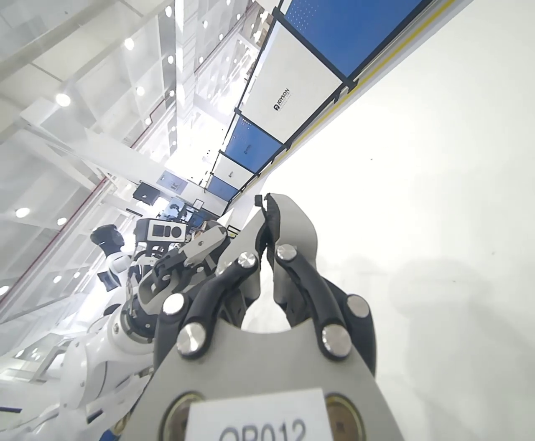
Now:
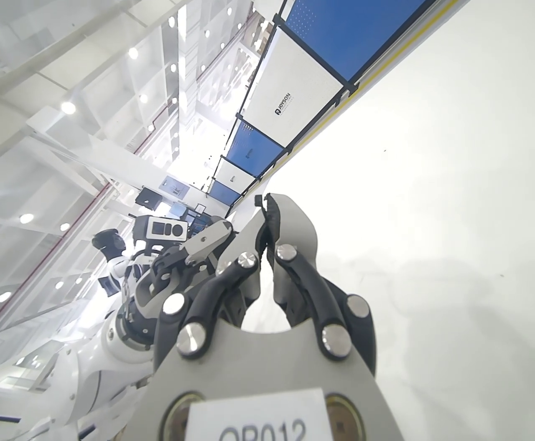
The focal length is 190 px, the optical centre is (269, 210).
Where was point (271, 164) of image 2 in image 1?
[270, 160]
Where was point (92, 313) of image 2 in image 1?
[91, 306]
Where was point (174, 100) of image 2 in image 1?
[172, 93]
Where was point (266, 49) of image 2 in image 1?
[266, 41]
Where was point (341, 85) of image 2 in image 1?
[340, 81]
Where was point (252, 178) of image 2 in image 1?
[251, 173]
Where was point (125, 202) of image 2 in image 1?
[122, 197]
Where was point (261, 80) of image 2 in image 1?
[260, 73]
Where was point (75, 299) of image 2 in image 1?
[74, 293]
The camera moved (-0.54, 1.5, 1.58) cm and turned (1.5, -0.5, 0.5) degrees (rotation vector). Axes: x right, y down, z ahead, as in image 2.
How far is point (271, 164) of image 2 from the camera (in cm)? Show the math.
Same point in image 1: (270, 160)
Lens distortion: small
With the camera's turn undone = (270, 160) rotated by (-1.5, 0.5, -0.5) degrees = (271, 165)
Shift in y = 165 - 164 = 1 px, too small to triangulate
Depth by eye ≈ 382.7 cm
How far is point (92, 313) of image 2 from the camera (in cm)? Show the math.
Same point in image 1: (91, 306)
Lens distortion: too large to triangulate
Depth by eye ≈ 494.5 cm
